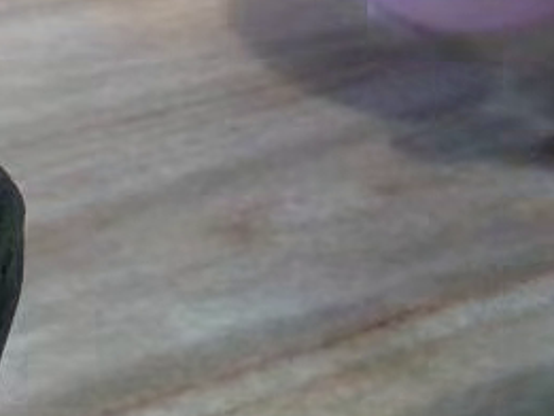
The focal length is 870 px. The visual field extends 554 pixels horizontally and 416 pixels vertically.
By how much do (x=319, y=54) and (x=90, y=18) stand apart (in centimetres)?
7.5

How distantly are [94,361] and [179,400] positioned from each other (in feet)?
0.058

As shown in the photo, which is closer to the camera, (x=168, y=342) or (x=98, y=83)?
(x=168, y=342)

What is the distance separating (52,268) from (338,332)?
5.9 cm

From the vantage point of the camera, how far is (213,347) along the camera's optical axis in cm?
16.0

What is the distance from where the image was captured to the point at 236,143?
0.215 metres

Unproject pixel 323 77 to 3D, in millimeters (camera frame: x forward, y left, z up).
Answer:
(244, -13, 37)

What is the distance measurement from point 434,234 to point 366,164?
29 mm

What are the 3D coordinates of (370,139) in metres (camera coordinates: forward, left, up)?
(0.219, -0.024, 0.018)

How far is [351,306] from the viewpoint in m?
0.171

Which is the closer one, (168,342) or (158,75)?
(168,342)

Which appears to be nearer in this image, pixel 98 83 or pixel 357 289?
pixel 357 289

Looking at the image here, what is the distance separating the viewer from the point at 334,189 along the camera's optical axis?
0.201 metres

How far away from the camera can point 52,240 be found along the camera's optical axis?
181 millimetres

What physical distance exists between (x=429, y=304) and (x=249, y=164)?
0.194 ft

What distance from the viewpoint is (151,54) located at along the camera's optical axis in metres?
0.251

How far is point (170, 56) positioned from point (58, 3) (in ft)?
0.176

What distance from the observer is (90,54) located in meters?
0.249

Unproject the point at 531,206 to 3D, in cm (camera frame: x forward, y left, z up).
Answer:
(20.0, -5.8, 0.1)

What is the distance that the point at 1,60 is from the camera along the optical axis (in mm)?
243

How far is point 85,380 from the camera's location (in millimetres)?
152
